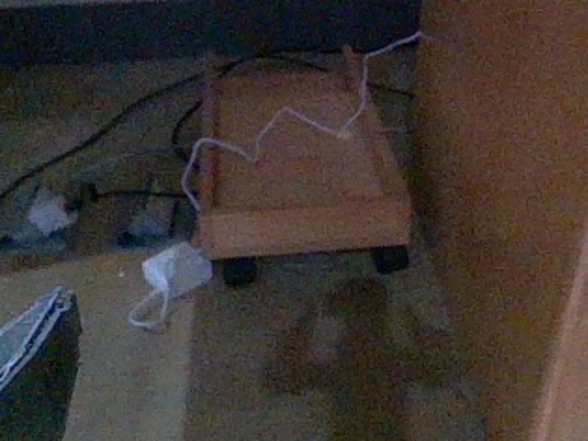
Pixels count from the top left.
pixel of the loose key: not in this picture
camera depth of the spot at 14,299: 96.4cm
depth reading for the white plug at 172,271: 94.3cm
